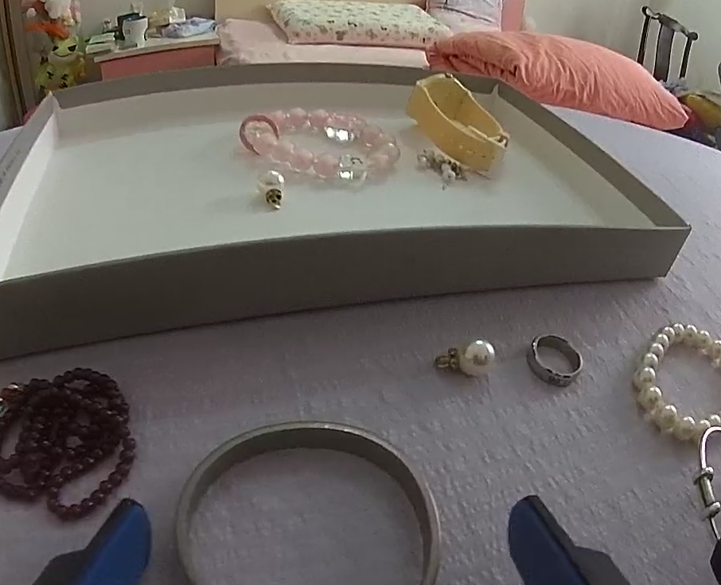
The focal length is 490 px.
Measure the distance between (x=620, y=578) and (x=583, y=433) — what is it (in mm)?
85

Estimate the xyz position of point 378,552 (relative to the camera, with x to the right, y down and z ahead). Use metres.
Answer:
(0.005, 0.066, 0.112)

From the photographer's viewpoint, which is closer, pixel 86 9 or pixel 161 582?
pixel 161 582

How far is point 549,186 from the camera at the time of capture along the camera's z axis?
0.937ft

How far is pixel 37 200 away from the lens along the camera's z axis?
0.21m

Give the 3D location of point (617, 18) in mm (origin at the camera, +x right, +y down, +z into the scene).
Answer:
(1601, -1787, 2404)

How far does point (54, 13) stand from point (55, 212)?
186.1 centimetres

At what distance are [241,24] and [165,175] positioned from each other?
73.91 inches

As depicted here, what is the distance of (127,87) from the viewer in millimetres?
275

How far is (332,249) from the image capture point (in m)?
0.15

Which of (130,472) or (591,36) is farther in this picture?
(591,36)

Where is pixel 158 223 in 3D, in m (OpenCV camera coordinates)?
(-0.088, -0.033, 0.203)

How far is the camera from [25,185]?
207 millimetres

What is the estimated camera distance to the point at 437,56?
4.930 ft

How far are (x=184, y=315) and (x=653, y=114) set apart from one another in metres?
1.56

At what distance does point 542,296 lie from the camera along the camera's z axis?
202 millimetres

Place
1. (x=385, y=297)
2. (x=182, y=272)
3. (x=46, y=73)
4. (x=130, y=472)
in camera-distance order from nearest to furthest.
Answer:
1. (x=130, y=472)
2. (x=182, y=272)
3. (x=385, y=297)
4. (x=46, y=73)

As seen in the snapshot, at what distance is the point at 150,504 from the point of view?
112 millimetres

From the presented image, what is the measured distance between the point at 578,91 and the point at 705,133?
1.32m

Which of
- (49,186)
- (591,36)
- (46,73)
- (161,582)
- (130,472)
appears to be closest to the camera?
(161,582)

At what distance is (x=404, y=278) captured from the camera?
0.17 metres

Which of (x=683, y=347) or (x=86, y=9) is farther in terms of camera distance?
(x=86, y=9)

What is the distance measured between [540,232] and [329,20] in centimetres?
173.6
